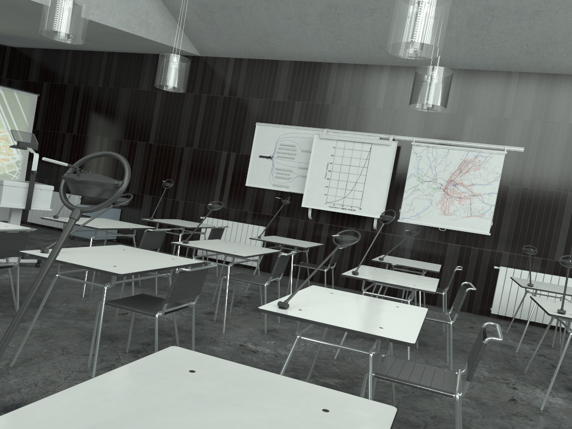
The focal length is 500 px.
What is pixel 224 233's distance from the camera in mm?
7721

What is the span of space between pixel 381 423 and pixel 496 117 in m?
6.23

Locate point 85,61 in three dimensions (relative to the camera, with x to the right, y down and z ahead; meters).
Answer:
(-3.59, -2.73, 8.85)

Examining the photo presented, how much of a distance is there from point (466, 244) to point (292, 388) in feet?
19.1

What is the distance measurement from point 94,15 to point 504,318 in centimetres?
635

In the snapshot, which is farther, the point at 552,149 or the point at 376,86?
the point at 376,86

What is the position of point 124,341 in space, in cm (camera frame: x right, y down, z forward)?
(-114, 90, 351)

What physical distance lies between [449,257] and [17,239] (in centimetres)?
527

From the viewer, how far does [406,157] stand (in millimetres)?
6945

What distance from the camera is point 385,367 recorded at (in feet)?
8.05

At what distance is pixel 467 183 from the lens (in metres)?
6.55

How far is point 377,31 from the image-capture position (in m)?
6.46

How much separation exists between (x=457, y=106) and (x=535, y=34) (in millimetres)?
1285

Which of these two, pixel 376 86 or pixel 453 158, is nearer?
pixel 453 158

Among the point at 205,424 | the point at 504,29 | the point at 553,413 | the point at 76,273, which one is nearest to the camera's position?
the point at 205,424

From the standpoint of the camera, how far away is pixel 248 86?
779 cm

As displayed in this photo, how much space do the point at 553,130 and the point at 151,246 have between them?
5.17 metres

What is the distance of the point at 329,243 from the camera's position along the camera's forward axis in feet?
23.8

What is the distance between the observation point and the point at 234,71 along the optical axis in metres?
7.89

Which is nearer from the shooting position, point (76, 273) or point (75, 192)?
point (75, 192)

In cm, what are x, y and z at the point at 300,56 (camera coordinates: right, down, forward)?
(22, -237, 744)

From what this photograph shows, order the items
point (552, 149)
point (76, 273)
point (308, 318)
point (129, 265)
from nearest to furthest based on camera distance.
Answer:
point (308, 318) < point (129, 265) < point (76, 273) < point (552, 149)

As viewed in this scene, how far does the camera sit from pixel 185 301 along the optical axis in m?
4.96
